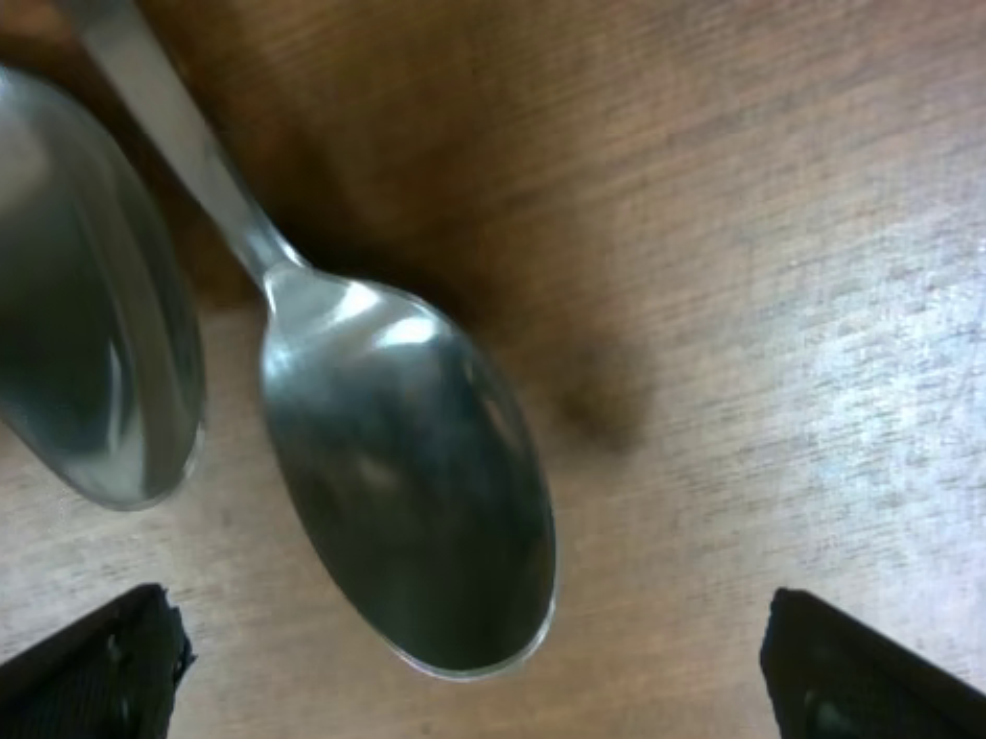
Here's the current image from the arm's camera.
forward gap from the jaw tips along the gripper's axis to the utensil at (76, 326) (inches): 0.5
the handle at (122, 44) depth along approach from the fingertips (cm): 3.0
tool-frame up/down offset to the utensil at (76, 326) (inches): up by 1.5
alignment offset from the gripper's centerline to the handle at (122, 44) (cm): left by 4.7; up by 7.4
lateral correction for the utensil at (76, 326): left
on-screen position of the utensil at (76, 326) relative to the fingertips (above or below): above
